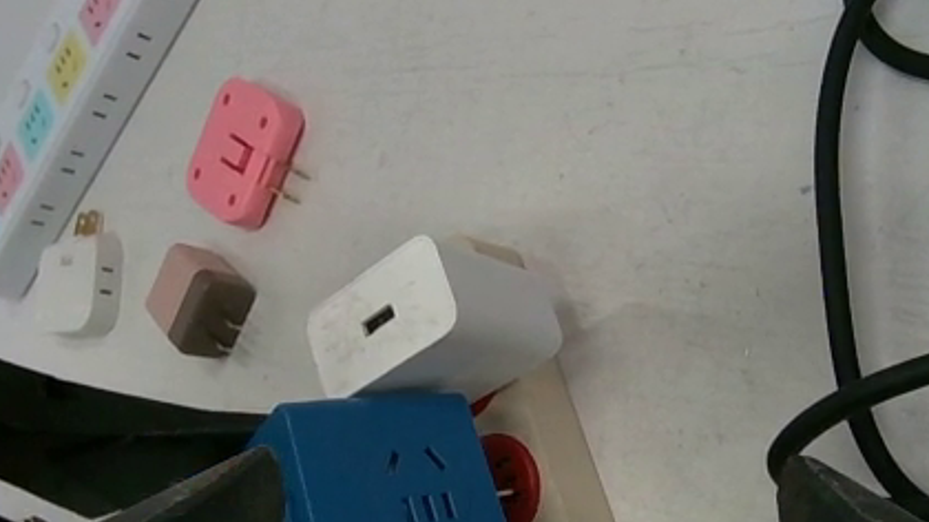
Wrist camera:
**Question:** What is the fingertip distance to the pink adapter at [242, 158]?
**Answer:** I'd put it at 0.33m.

**Question:** What is the fingertip distance to the white charger at [443, 317]?
**Answer:** I'd put it at 0.10m.

**Question:** What is the fingertip distance to the brown adapter at [202, 299]?
**Answer:** I'd put it at 0.31m.

